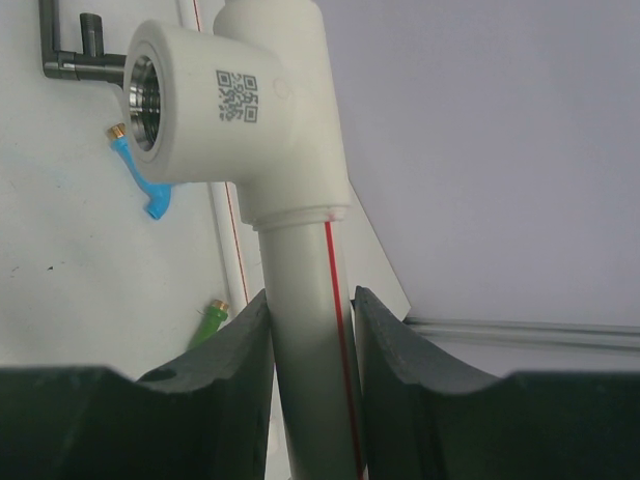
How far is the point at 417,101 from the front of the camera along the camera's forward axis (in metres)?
0.574

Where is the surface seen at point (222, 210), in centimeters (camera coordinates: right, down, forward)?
(-12.8, -3.8, 53.2)

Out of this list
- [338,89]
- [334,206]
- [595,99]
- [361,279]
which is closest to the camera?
[334,206]

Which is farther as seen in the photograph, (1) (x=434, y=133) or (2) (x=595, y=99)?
(1) (x=434, y=133)

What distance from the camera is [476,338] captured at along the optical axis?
71.6 centimetres

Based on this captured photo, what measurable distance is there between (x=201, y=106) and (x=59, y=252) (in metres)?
0.399

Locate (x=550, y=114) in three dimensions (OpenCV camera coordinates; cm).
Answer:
(27.7, -15.1, 48.5)

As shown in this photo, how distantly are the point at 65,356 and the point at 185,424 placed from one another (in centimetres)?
43.0

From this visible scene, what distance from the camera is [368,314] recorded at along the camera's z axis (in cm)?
11.5

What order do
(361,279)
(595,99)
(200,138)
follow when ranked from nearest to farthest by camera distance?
(200,138) → (595,99) → (361,279)

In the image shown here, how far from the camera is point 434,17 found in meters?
0.500

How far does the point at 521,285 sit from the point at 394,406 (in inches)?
25.25

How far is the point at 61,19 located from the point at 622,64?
59.4 cm

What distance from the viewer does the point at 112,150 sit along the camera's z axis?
453 mm

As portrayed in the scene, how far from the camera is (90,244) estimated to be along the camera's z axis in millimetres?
426

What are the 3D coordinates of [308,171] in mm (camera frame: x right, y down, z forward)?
(-3, -18, 108)

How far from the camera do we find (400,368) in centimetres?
7.7

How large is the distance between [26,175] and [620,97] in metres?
0.623

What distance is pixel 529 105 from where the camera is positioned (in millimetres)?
493

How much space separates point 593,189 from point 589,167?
0.099ft

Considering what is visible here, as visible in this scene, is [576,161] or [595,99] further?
[576,161]

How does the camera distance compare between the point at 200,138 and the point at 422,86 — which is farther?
the point at 422,86

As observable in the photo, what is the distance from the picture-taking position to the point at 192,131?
0.088m
